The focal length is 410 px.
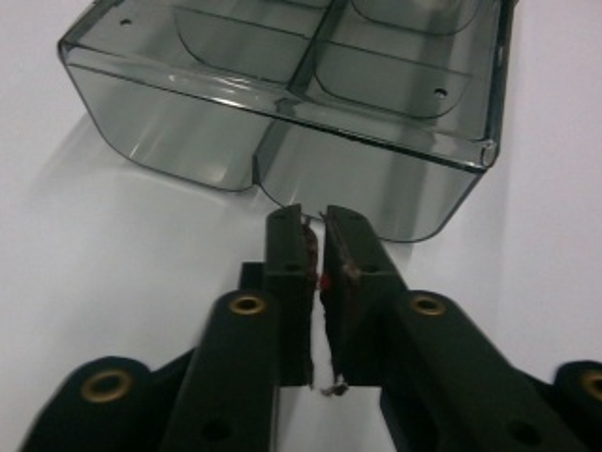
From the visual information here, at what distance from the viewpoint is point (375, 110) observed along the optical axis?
0.167 m

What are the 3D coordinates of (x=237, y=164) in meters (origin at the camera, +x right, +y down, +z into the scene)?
(-0.021, -0.020, 0.132)

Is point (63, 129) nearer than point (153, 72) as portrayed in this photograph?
No

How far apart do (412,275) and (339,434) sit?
5.4 centimetres

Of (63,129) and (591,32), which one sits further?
(591,32)

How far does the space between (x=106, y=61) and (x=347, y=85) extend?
10.0 centimetres

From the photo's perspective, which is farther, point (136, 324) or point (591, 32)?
point (591, 32)

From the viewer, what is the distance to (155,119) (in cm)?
12.3

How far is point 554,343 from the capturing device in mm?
130

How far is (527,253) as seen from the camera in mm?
146

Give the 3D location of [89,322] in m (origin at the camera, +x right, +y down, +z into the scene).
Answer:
(-0.065, 0.030, 0.121)

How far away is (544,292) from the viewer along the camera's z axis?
0.455 feet

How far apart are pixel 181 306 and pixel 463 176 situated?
0.089m

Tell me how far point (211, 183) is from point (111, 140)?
0.038 meters

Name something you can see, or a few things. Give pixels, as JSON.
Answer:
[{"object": "clear organizer box", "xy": [290, 104]}]

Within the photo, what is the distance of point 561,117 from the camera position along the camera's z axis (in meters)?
0.183

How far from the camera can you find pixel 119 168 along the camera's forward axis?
0.151 meters

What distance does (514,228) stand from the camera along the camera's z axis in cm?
15.1
